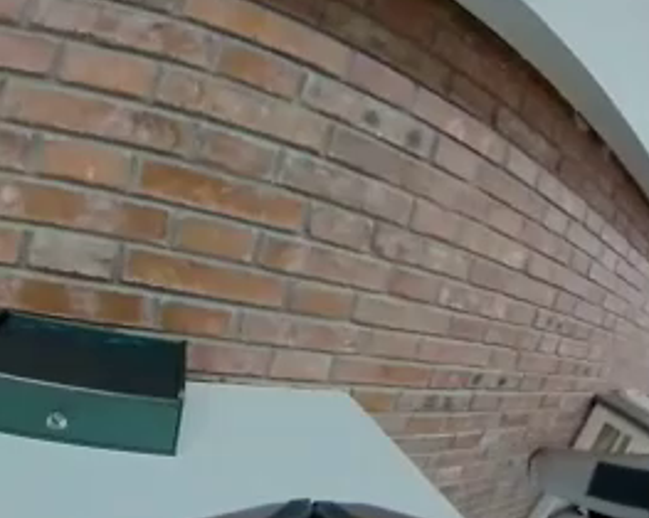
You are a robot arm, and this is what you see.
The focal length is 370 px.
1. how far away is the spot at pixel (139, 235) from the camera in this shot
Measure in centimetres. Format: JSON
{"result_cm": 45.9}
2. Tell me the distance between the camera and the spot at pixel (169, 418). Measure in centimetres. Format: JSON
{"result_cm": 33.5}
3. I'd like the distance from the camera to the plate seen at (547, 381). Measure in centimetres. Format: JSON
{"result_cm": null}
4. Where in the image do you see the brick wall, and how far from the camera (in centimetres)? Format: JSON
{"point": [139, 107], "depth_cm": 43.0}
